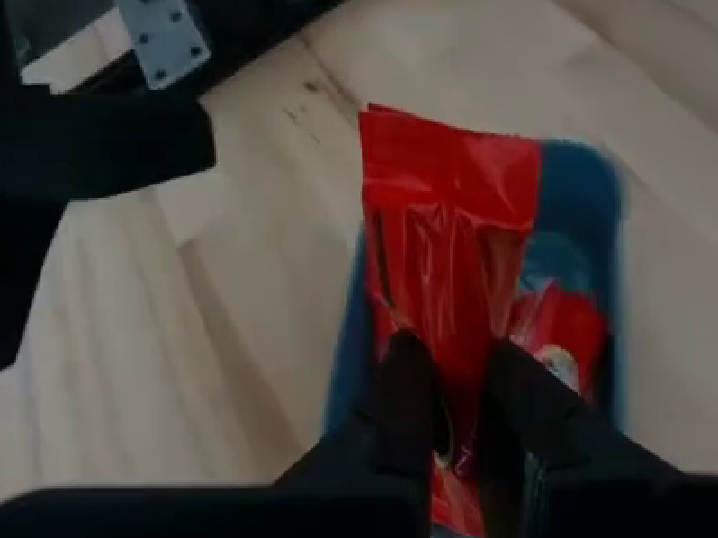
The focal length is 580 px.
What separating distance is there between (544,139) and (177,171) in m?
0.195

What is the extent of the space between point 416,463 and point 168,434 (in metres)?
0.267

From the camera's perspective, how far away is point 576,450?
0.063 metres

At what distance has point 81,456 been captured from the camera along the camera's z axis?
1.027 ft

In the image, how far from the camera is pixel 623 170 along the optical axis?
0.903 ft

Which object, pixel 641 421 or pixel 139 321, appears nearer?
pixel 641 421

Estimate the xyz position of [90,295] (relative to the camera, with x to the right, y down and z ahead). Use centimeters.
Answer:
(-16.4, 1.7, 36.2)

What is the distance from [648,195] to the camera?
0.265m

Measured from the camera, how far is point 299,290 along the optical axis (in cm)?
31.0

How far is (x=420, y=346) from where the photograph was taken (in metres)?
0.097

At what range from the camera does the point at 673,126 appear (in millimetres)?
275

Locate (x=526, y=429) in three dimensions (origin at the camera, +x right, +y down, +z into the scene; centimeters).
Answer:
(2.0, 1.9, 6.8)

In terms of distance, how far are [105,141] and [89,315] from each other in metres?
0.224

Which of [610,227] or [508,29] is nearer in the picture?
[610,227]

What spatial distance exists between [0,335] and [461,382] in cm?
20.8

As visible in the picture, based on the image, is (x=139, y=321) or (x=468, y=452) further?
(x=139, y=321)

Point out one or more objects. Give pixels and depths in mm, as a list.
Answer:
- blue bowl (591, 256): 256 mm

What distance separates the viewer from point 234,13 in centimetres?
39.2
